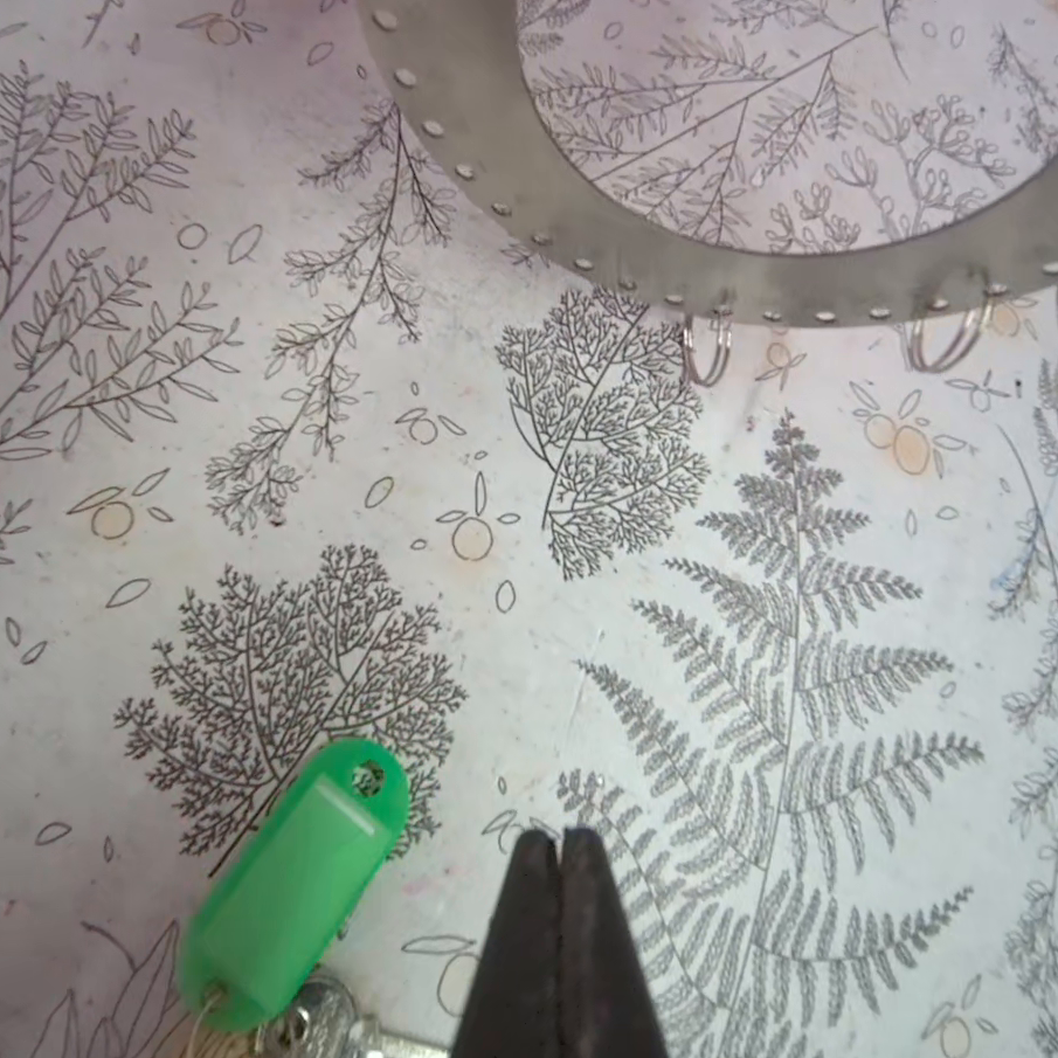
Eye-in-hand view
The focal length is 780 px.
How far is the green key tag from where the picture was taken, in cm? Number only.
13.6
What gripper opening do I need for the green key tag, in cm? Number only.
2.1
